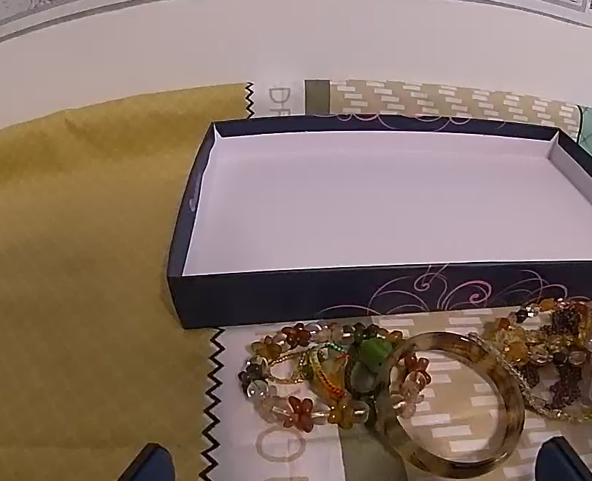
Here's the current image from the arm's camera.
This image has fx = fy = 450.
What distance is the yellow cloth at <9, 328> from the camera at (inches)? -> 8.3
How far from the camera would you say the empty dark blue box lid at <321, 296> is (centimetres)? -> 19.9
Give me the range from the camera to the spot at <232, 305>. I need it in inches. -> 7.8
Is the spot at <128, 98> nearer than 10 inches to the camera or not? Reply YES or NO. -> NO.
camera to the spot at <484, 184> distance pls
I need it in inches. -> 12.2
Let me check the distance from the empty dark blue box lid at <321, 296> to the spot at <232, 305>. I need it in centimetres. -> 4.0
